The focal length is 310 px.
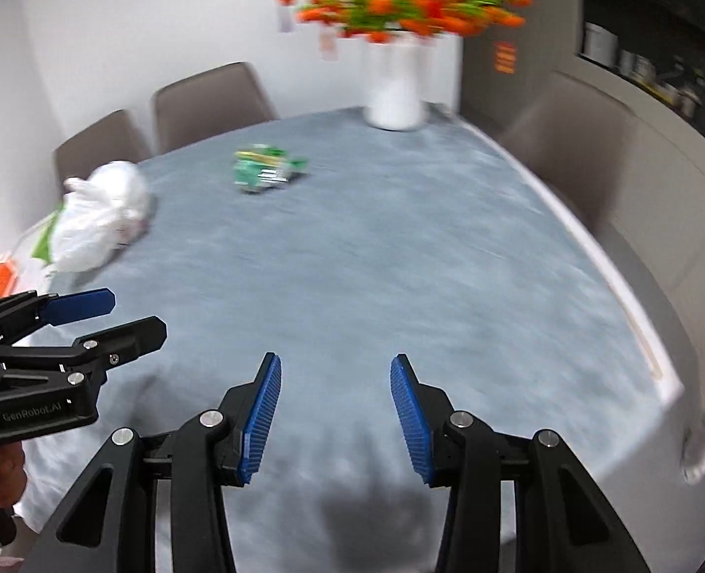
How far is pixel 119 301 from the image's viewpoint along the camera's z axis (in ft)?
1.03

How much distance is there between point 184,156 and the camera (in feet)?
1.84

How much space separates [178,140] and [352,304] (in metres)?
1.01

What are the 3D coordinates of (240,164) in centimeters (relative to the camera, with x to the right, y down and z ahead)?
(-15.9, -17.6, 39.3)

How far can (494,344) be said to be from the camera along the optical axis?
256 mm

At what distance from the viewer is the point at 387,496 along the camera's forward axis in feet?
0.60

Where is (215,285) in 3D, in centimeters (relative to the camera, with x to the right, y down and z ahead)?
(-15.4, -0.1, 32.0)

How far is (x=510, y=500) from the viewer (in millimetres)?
169

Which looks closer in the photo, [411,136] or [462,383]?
[462,383]

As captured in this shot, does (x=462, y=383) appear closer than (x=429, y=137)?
Yes

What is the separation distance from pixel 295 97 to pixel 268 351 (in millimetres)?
1120

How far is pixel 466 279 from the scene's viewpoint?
0.30 meters

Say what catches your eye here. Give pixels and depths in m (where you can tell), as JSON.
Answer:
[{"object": "crumpled green wrapper", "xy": [265, 167], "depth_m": 0.402}, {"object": "grey tablecloth", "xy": [360, 263], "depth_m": 0.327}, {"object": "white plastic bag", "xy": [99, 216], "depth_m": 0.309}, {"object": "white scrap", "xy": [704, 445]}, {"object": "white vase", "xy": [396, 87], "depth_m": 0.462}]

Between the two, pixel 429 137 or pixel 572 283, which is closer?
pixel 572 283

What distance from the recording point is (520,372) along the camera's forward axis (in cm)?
23.6

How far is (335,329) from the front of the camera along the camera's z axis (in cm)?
27.7

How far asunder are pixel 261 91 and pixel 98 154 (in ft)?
2.20

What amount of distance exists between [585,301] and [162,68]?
4.530 feet
